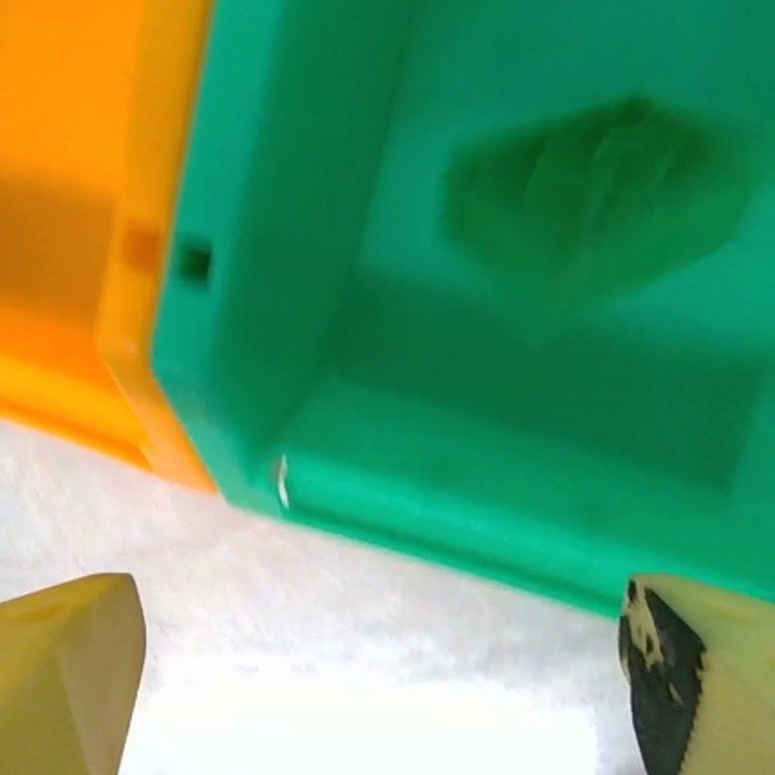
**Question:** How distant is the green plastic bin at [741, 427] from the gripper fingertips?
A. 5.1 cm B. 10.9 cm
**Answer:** B

